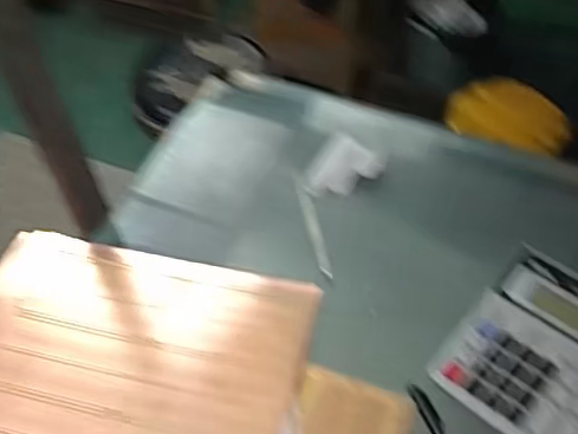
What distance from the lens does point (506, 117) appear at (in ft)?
4.863

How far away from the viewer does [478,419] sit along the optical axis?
1.911 feet

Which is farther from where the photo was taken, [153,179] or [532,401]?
[153,179]

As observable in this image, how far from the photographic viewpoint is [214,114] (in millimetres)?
830

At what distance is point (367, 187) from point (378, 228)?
6.1 cm

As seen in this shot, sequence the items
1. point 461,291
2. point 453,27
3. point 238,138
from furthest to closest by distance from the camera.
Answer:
point 453,27, point 238,138, point 461,291

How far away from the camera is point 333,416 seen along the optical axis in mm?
597

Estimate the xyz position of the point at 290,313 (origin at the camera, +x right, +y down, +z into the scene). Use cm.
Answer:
(0.2, 8.9, 62.0)

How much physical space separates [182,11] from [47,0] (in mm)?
514

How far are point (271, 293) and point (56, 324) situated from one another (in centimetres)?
20.9

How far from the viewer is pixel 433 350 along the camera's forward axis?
2.034 feet

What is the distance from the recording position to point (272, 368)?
1.981 ft

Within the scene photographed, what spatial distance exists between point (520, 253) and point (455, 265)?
0.203 feet

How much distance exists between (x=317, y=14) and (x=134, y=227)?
1132mm

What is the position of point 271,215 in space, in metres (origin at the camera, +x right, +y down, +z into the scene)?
(-0.019, 0.000, 0.755)

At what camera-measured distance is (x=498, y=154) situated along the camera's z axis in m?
0.849

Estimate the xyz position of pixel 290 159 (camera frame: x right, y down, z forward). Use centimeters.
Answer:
(0.2, -6.4, 77.7)

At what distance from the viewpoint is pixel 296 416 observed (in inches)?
23.47

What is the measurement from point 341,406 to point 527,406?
0.161 m

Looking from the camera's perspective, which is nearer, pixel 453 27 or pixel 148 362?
pixel 148 362

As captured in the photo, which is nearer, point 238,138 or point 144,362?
point 144,362

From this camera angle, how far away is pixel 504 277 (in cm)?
65.6

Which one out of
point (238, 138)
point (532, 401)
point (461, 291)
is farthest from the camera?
point (238, 138)
